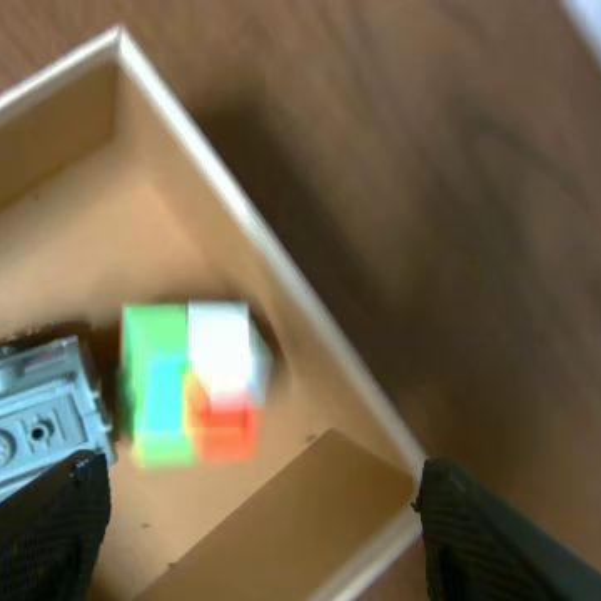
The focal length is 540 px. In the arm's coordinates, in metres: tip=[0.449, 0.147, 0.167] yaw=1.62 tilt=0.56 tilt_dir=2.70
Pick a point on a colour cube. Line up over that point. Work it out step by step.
Colour cube: at (196, 361)
Where the gripper would land: (173, 406)
Offset right in the picture ≈ 0.009 m
Offset up in the picture ≈ 0.017 m
Picture right, in the arm's axes = (cos(yaw), sin(yaw)) = (cos(1.62), sin(1.62)) = (-0.049, 0.999)
Picture up, in the arm's axes = (-sin(yaw), cos(yaw)) = (-0.999, -0.049)
Move = offset right × picture right + offset up × picture up = 0.009 × (-0.049, 0.999) + 0.017 × (-0.999, -0.049) = (-0.017, 0.008) m
New position = tip + move = (0.449, 0.147) + (-0.017, 0.008) = (0.432, 0.155) m
Distance to move = √((-0.017)² + 0.008²) = 0.019 m
Lined up to begin with (within 0.02 m)? 0.019 < 0.02, so yes
